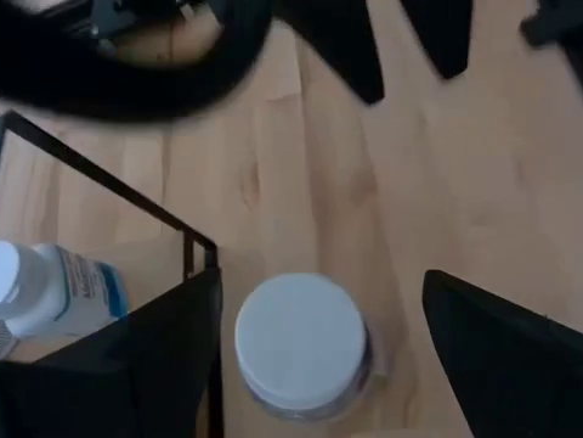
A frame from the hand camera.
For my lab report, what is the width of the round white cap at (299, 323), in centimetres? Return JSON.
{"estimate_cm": 5.0}
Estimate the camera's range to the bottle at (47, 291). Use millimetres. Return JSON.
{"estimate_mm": 205}
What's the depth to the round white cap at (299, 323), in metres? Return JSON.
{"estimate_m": 0.153}
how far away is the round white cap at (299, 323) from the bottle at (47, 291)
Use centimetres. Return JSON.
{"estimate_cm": 14.2}
